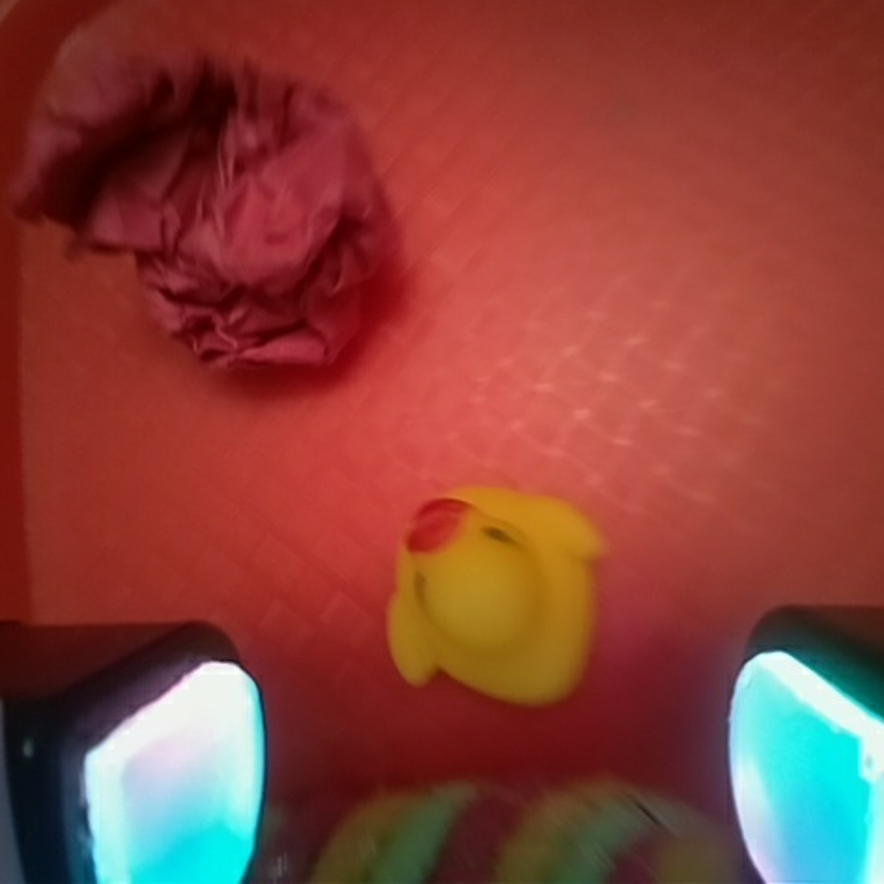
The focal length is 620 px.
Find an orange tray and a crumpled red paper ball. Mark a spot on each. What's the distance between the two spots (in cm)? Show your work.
Orange tray: at (802, 268), depth ≈ 11.4 cm
Crumpled red paper ball: at (213, 202), depth ≈ 9.2 cm
Offset across the image ≈ 10.2 cm
Depth offset = 11.4 - 9.2 = 2.2 cm
Straight-line distance = √(offset across the image² + depth offset²) = √(10.2² + 2.2²) = 10.4 cm
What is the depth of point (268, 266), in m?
0.086
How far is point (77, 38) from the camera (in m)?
0.138
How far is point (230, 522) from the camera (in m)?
0.117
